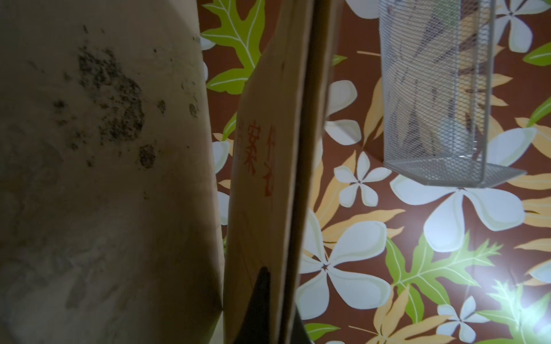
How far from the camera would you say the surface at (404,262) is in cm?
I'd estimate 37.4 cm.
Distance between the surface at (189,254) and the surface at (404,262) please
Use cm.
Straight line: 38.9 cm.
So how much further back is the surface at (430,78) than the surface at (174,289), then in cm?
About 12.1 cm.
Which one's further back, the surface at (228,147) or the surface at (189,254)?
The surface at (228,147) sits farther back.
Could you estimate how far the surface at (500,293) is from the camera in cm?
36.4 cm, roughly.
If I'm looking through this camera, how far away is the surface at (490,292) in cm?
Looks like 36.6 cm.
